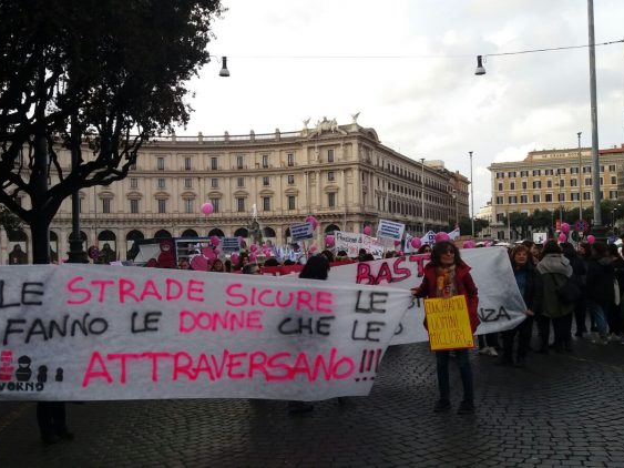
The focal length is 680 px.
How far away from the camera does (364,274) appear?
1026 centimetres

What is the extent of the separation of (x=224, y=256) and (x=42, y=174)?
367 inches

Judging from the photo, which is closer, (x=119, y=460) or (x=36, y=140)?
(x=119, y=460)

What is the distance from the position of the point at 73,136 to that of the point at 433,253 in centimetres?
1622

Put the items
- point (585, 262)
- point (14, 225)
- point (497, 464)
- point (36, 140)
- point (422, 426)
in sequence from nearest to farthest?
point (497, 464) → point (422, 426) → point (585, 262) → point (36, 140) → point (14, 225)

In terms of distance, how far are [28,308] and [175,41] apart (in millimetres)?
11280

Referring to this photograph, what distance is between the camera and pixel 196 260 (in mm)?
15478

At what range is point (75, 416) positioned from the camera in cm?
709

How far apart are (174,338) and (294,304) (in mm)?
1201

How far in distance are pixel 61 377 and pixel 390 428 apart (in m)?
2.96

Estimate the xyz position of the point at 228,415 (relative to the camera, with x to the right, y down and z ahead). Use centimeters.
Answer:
(-86, 187, 704)

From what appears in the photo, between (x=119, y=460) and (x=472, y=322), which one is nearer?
(x=119, y=460)

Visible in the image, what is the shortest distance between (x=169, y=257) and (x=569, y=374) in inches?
378

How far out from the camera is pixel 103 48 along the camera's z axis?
16.0 meters

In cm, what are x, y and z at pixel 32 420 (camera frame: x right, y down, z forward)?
(-289, 194, 701)

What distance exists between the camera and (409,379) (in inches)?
337

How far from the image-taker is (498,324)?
29.7ft

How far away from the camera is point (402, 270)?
1027 cm

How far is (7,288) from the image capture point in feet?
19.7

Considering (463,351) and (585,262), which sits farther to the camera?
(585,262)

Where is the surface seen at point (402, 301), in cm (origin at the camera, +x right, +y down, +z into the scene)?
(93, 69, 703)

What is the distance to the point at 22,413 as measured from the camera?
7.39m

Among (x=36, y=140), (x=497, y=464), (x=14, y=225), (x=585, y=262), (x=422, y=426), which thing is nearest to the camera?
(x=497, y=464)
